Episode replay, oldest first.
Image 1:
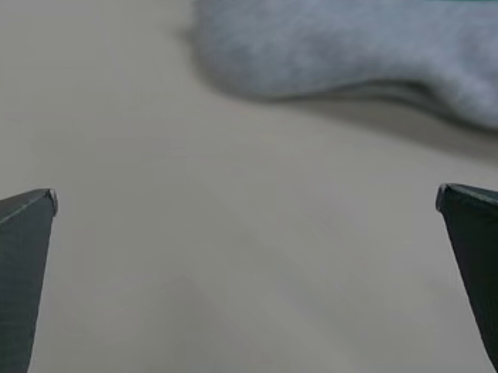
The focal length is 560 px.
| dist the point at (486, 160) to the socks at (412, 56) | 2.1 inches |
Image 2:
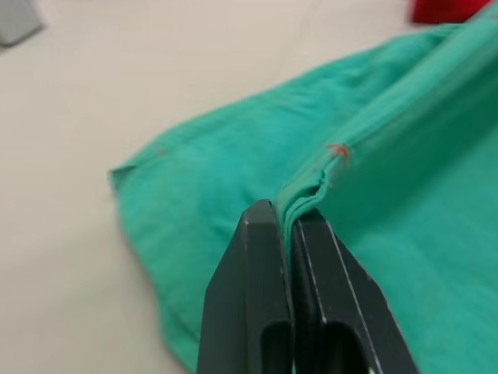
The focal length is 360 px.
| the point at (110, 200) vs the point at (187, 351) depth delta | 3.1 inches |
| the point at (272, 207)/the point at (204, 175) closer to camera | the point at (272, 207) |
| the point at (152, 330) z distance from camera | 7.6 inches |
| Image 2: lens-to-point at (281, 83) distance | 12.1 inches |
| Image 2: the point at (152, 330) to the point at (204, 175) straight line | 3.9 inches |
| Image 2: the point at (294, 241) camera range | 2.8 inches |
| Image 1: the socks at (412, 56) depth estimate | 9.3 inches |
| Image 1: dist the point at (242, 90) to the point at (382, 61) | 2.3 inches |
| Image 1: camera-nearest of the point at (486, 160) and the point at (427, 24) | the point at (486, 160) |
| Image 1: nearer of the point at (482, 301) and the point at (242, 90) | the point at (482, 301) |
